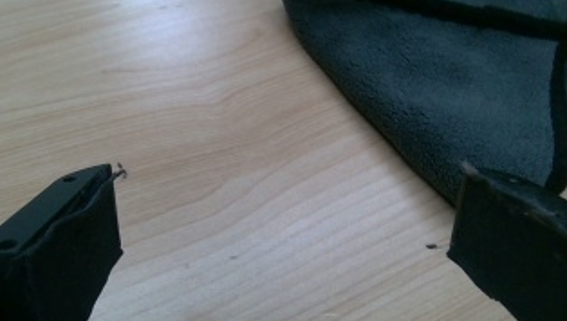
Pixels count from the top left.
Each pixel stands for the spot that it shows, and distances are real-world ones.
Question: how far between the spot at pixel (136, 275) and the spot at pixel (130, 62)
Answer: about 12.9 cm

Question: Distance from camera: which is greater, the spot at pixel (414, 320) or the spot at pixel (226, 31)?
Answer: the spot at pixel (226, 31)

Question: What is the depth value of the spot at pixel (333, 110)?
Answer: about 22.0 cm

